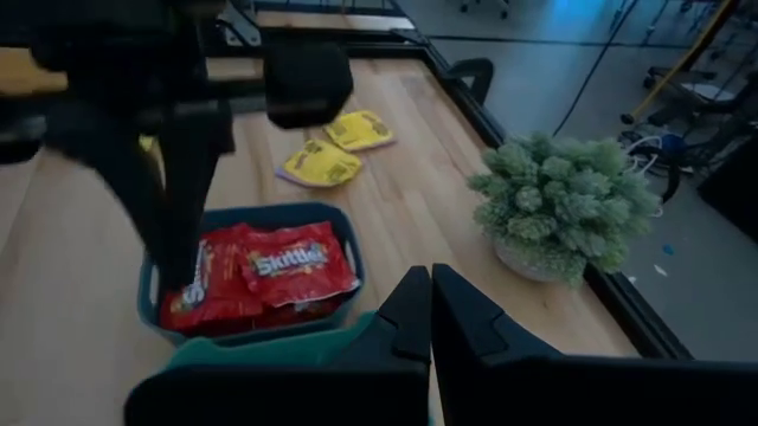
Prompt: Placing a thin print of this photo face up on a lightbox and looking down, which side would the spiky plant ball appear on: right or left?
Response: right

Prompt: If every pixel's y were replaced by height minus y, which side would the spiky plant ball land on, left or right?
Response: right

